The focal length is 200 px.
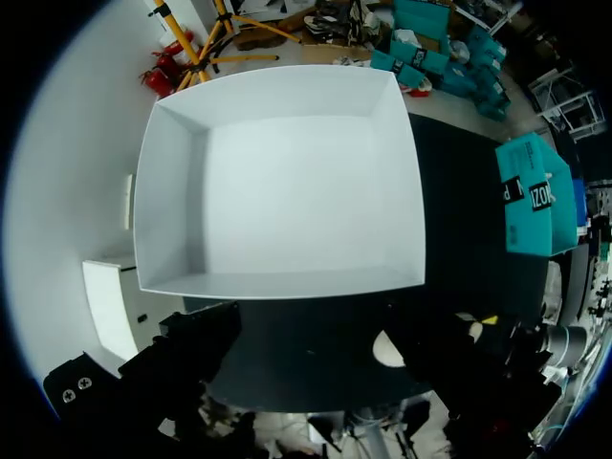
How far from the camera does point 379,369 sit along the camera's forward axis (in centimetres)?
34.8

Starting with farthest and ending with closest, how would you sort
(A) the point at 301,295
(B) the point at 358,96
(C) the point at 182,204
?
(C) the point at 182,204 > (B) the point at 358,96 > (A) the point at 301,295

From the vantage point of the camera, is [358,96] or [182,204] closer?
[358,96]

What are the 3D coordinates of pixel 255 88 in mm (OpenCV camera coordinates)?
(-85, -226, 242)

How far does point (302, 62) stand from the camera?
3.618 ft

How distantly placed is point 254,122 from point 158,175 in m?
0.21

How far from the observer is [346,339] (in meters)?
0.35

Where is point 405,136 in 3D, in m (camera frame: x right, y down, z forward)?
(0.121, -0.127, 0.217)

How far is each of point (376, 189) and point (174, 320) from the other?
0.35m

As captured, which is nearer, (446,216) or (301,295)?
(301,295)

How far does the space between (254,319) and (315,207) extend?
23.4 cm

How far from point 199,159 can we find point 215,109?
0.361ft

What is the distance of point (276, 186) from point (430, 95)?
5.191ft

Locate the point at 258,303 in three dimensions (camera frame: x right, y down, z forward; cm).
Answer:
(-9.6, 12.5, 34.7)

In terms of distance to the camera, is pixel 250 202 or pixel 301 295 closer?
pixel 301 295

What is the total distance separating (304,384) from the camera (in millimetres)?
349

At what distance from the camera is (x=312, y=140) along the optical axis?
34.2cm

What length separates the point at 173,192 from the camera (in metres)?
0.30

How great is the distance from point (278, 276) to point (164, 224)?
0.22 m

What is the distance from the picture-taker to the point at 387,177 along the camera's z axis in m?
0.30

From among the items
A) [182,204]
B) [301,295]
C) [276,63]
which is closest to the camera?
[301,295]

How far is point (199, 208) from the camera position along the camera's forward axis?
343 millimetres

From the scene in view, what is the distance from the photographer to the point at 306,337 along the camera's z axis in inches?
13.67
